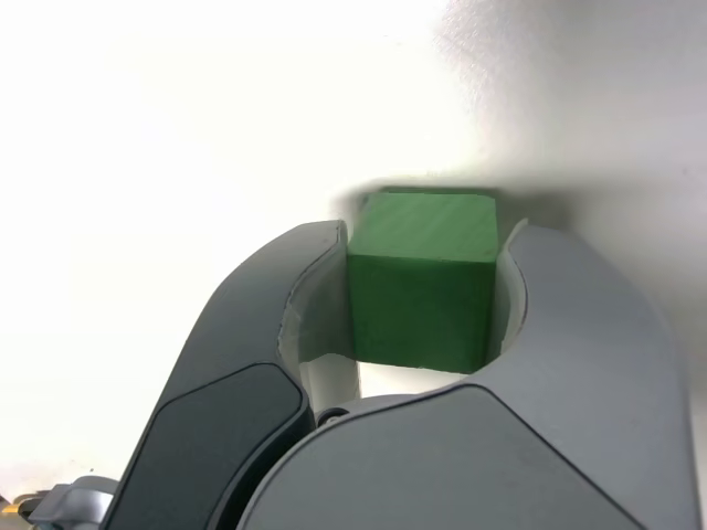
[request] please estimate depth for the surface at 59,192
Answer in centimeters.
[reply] About 19 cm from the camera.
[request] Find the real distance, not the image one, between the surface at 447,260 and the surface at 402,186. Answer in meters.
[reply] It's about 0.05 m.
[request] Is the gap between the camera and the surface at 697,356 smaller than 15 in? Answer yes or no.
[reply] Yes.
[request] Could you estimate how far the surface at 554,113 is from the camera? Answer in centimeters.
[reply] Its depth is about 13 cm.
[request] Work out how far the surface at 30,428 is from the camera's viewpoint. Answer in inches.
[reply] Approximately 13 in.
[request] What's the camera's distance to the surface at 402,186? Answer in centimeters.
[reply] 15 cm or so.
